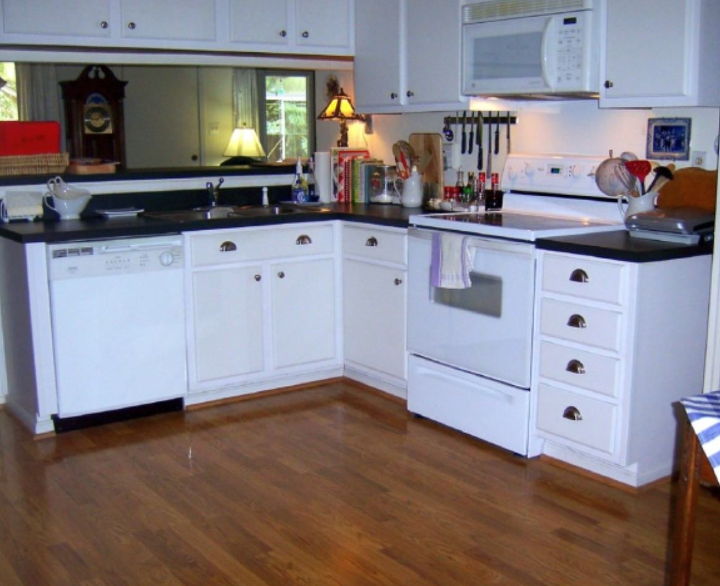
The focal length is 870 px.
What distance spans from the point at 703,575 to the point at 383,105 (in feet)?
9.27

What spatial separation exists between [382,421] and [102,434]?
1.23 metres

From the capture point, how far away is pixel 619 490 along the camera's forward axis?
3148mm

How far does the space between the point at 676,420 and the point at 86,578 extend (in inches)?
84.0

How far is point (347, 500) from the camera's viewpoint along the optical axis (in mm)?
3073

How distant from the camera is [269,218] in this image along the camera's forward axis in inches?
163

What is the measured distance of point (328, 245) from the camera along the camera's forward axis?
4356 millimetres

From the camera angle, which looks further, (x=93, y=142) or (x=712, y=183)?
(x=93, y=142)

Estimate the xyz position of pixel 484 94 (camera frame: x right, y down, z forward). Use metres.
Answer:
(0.56, -0.90, 3.93)

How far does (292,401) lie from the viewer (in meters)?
4.22

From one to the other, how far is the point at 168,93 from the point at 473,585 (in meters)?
6.46

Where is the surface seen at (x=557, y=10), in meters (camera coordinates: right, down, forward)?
(0.79, -1.14, 3.49)

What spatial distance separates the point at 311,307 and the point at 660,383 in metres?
1.81

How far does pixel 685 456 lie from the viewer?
74.0 inches

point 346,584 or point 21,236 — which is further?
point 21,236

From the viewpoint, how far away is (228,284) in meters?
4.06

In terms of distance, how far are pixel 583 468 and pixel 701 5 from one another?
5.70ft

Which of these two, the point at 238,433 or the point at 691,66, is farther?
the point at 238,433

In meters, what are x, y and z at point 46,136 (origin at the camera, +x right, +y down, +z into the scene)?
(-1.53, -0.76, 4.23)

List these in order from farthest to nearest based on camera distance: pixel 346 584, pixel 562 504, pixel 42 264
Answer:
pixel 42 264
pixel 562 504
pixel 346 584

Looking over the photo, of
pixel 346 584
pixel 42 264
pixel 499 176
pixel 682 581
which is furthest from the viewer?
pixel 499 176

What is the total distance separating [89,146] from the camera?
728cm

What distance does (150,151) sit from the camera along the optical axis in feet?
26.1
